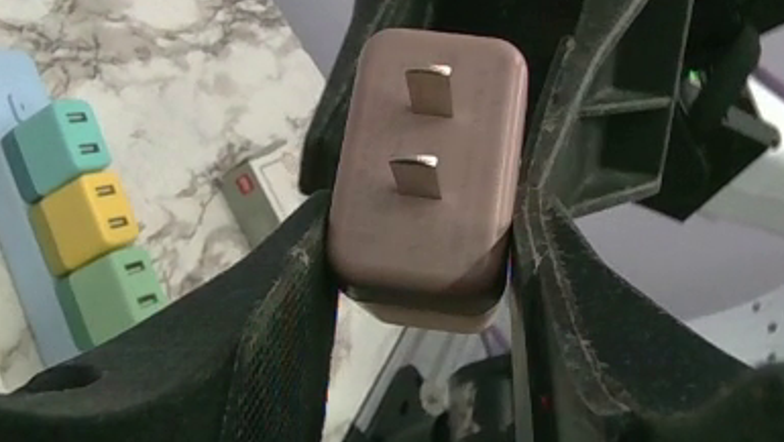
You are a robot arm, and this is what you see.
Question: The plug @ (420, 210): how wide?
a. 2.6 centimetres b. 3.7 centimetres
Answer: a.

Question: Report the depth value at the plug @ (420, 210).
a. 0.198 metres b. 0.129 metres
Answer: b.

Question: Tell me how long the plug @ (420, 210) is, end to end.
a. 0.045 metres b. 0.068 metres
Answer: a.

